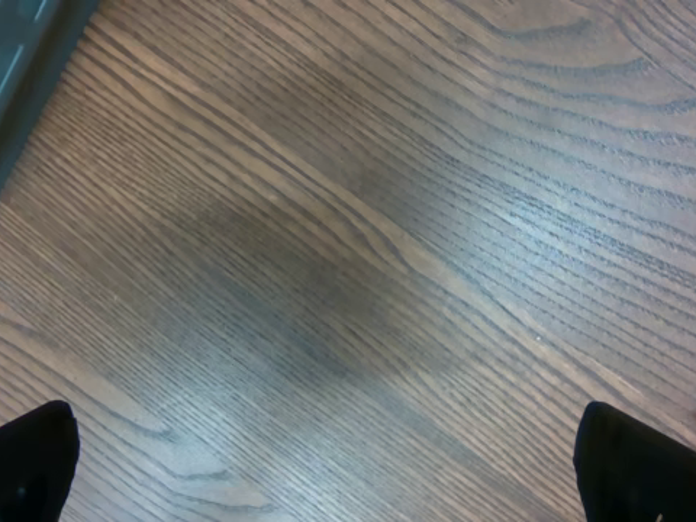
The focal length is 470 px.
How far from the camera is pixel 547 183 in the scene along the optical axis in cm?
22.6

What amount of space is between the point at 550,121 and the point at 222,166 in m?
0.158

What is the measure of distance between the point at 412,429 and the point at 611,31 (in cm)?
21.0

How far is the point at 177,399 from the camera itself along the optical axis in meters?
0.251

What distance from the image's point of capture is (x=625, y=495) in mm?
82

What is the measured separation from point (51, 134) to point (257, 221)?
11.8cm

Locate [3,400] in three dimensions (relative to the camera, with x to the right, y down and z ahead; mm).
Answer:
(-199, 81, 258)

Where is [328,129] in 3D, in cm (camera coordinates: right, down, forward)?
(-1.0, -6.4, 22.8)

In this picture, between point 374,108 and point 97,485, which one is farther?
point 97,485

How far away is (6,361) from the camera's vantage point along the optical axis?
0.834 feet

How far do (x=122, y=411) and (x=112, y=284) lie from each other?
0.234 feet

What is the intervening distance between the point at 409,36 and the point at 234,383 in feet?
0.635

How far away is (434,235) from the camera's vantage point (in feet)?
0.762

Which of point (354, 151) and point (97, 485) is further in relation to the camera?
point (97, 485)

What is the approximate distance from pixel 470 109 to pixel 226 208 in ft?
0.417

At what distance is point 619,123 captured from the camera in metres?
0.221

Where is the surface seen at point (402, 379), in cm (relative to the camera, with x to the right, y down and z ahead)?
(2.7, 6.0, 24.2)

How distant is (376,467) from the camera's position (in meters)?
0.249

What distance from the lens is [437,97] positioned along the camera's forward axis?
0.224 metres

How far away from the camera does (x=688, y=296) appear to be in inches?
9.03
